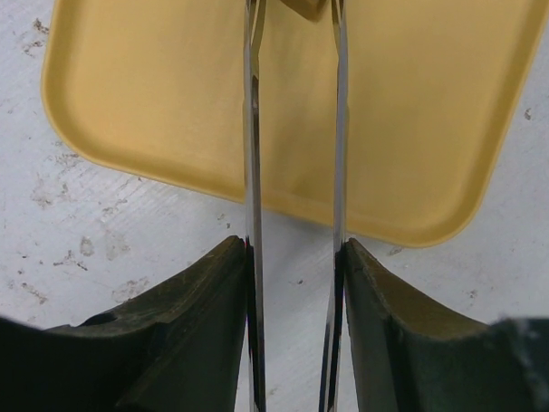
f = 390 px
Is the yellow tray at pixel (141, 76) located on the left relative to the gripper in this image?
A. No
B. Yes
B
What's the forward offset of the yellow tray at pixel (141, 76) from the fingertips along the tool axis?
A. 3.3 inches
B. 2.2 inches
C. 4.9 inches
A
